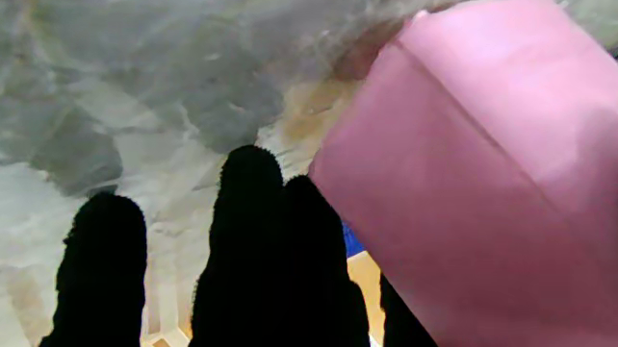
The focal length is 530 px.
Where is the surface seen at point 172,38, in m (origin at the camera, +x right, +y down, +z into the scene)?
(-0.022, -0.022, 0.084)

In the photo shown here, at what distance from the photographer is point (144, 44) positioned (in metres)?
0.083

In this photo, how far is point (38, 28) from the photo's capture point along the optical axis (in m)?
0.069

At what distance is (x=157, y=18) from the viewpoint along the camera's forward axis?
0.078 metres

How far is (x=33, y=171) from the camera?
105 mm

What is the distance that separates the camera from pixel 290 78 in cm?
11.6

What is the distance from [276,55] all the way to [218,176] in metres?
0.064

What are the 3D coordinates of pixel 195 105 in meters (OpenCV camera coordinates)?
(-0.023, -0.014, 0.110)

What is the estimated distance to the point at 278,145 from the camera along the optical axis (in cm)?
15.9

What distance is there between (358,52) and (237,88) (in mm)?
31

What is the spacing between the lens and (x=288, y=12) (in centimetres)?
9.2

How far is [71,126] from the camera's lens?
0.096 meters

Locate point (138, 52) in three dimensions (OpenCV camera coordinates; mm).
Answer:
(-27, -19, 84)

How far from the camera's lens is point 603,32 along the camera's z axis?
0.711 ft
